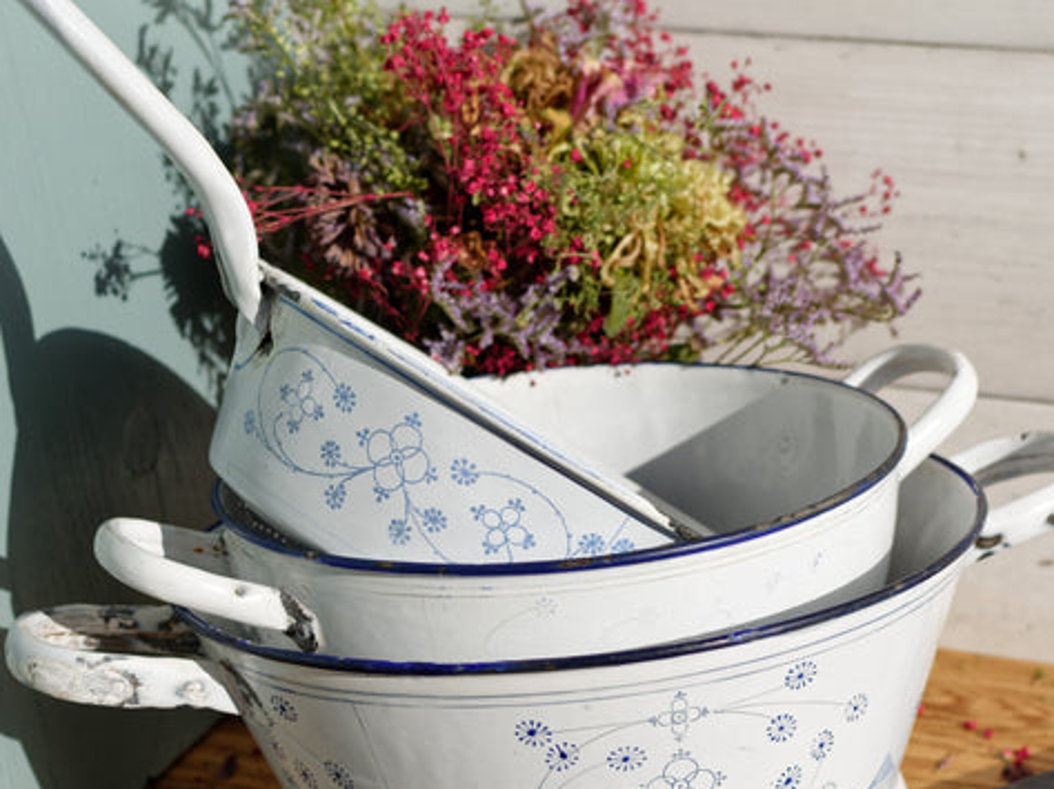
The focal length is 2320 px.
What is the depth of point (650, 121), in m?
0.979
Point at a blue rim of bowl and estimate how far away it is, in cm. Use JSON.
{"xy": [621, 656], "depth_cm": 72.2}
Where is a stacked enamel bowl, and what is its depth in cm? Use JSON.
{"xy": [585, 721], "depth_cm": 73.5}
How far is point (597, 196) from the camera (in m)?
0.933
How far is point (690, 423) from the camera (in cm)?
91.8
